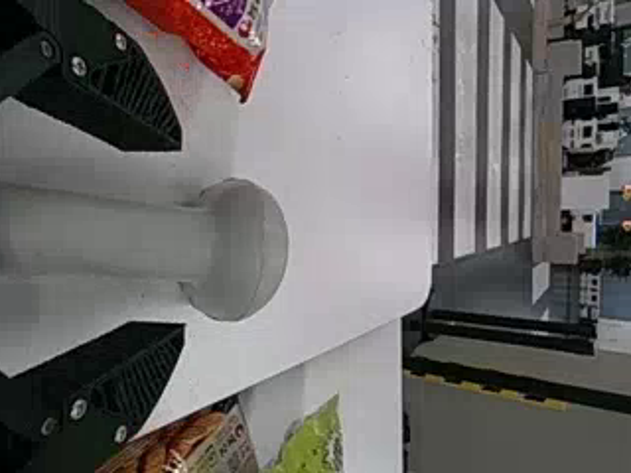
[request] Which is more close to camera, the point at (618, 253) or the point at (286, 113)?
[reply] point at (286, 113)
[request] Find the distance between the point at (225, 389) and the camera. I need it in m.
[reply] 0.272
[request] Seen from the camera, which is farther off, the point at (280, 89) or the point at (395, 391)?
[reply] point at (395, 391)
[request] Which is the more distant of the point at (517, 62) and the point at (486, 343)?
[reply] point at (517, 62)
[request] What's the as-the-crow-flies distance from the point at (517, 62) to the point at (280, 89)? I need it in m.
[reply] 5.327
